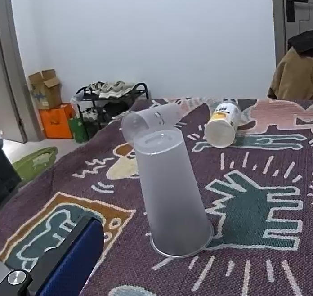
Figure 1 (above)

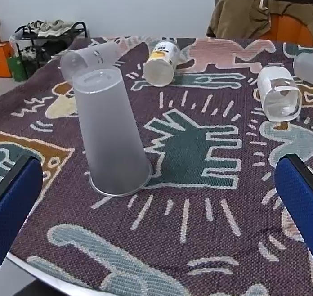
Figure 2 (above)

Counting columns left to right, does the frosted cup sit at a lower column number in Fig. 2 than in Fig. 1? Yes
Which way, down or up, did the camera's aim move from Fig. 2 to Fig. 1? Up
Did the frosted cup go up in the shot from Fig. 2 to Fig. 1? No
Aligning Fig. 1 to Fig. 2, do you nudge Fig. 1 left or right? Left
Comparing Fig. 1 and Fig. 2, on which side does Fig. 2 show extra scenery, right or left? Right
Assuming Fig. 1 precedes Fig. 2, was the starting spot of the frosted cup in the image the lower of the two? Yes
